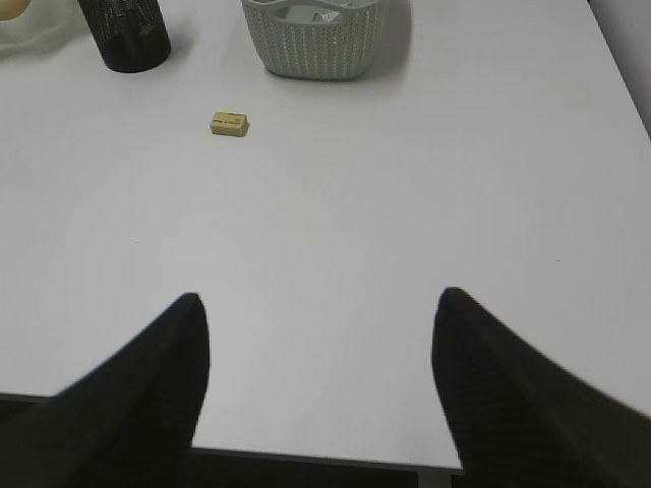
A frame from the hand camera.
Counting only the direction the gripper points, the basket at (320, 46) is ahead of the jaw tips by 42.4 centimeters.
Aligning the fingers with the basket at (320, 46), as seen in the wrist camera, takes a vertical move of 3.0 centimeters up.
